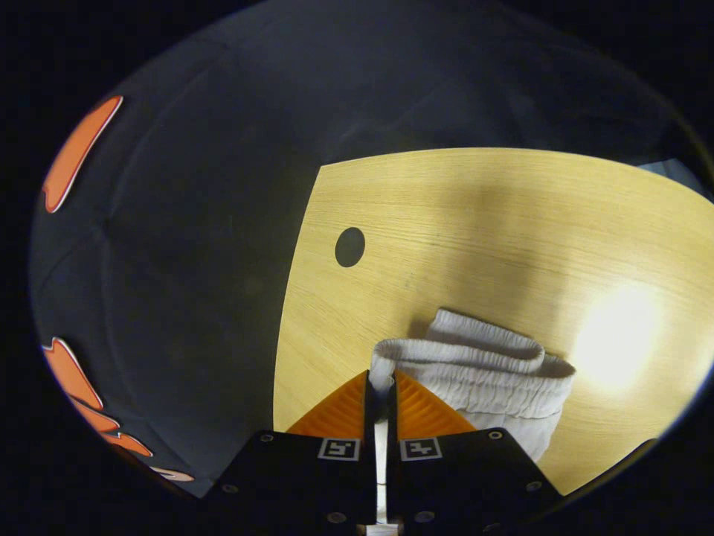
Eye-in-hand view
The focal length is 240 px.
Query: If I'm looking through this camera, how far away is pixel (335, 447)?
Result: 6.1 centimeters
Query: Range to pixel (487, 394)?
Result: 13.8 centimeters
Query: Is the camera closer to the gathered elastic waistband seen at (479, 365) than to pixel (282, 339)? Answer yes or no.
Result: yes
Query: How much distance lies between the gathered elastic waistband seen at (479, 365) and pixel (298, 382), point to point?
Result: 32.5 centimeters
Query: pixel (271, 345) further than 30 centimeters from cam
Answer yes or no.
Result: yes
